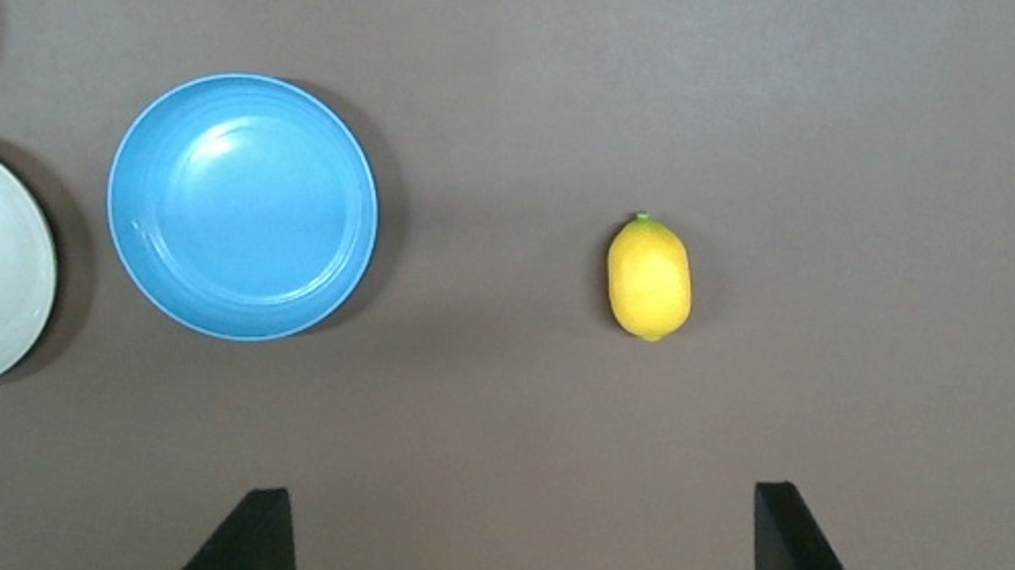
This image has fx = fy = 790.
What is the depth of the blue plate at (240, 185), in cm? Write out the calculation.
Physical span ~ 20.0 cm
Edges: (146, 111), (339, 303)
Span in the image = sqrt((339 - 146)**2 + (303 - 111)**2) = 272 px
Depth = focal length * physical span / span in the image = 790 * 20.0 / 272 = 58.1 cm
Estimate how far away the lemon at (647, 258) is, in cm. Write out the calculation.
Physical span ~ 9.2 cm
Edges: (644, 213), (653, 339)
Span in the image = sqrt((653 - 644)**2 + (339 - 213)**2) = 126 px
Depth = focal length * physical span / span in the image = 790 * 9.2 / 126 = 57.7 cm
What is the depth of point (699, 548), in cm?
63.8
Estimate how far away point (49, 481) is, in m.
0.635
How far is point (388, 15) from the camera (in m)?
0.590
